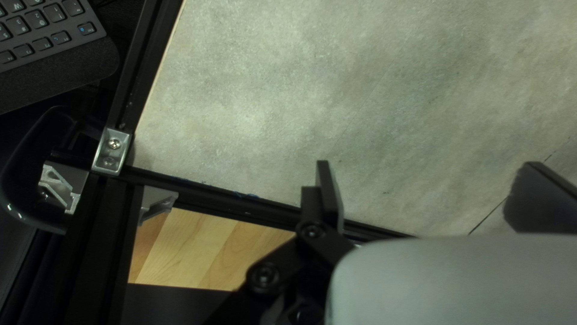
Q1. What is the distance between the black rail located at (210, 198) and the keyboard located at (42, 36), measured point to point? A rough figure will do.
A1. 25 cm

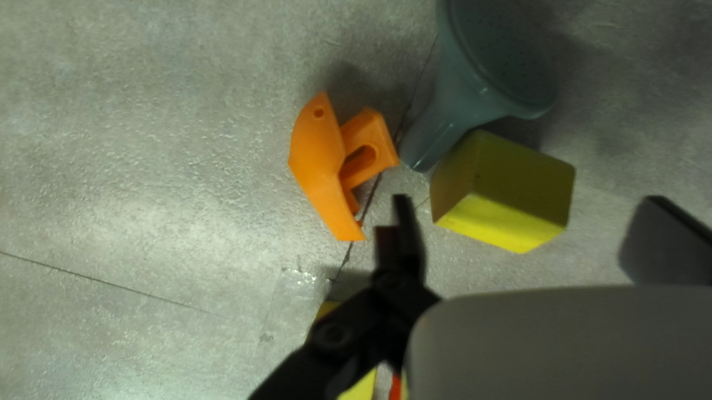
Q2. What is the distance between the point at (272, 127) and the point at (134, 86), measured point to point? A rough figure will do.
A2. 6 cm

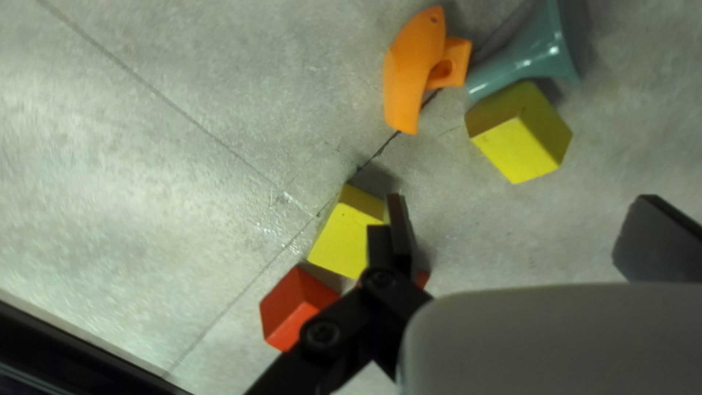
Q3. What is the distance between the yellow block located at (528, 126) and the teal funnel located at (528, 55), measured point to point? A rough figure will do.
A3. 3 cm

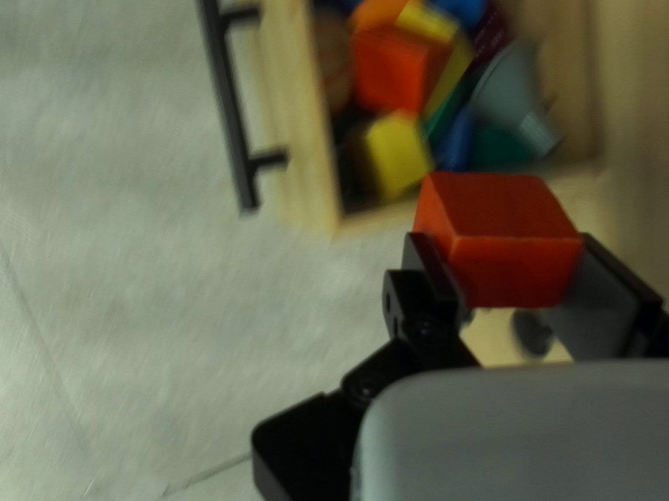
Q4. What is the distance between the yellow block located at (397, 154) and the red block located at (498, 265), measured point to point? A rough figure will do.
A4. 18 cm

